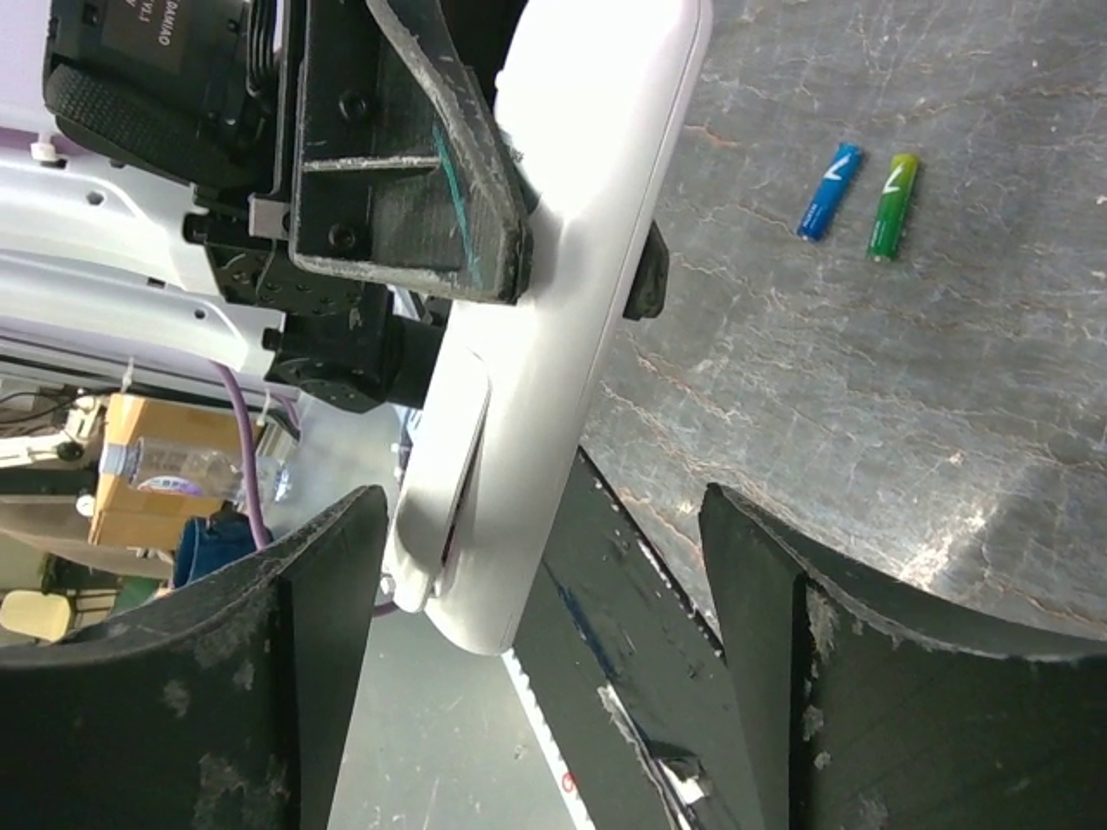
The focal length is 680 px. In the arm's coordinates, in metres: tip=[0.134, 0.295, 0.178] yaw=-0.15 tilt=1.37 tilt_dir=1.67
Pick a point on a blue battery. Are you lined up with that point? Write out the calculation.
Blue battery: pixel (843, 168)
Where the gripper would land if lowered vertically: (540, 498)
Gap right in the image: about 0.018 m
Gap up in the image: about 0.167 m
Image right, in the arm's axes = (cos(yaw), sin(yaw)) = (cos(-0.15), sin(-0.15)) = (0.989, -0.149)
Image up, in the arm's axes = (-sin(yaw), cos(yaw)) = (0.149, 0.989)
Move = gap right * image right + gap up * image up = 0.018 * (0.989, -0.149) + 0.167 * (0.149, 0.989) = (0.043, 0.162) m
Goal = tip + move = (0.134, 0.295) + (0.043, 0.162) = (0.177, 0.457) m
Distance to move = sqrt(0.043^2 + 0.162^2) = 0.168 m
Lined up (within 0.02 m)? 0.168 >= 0.02, so no
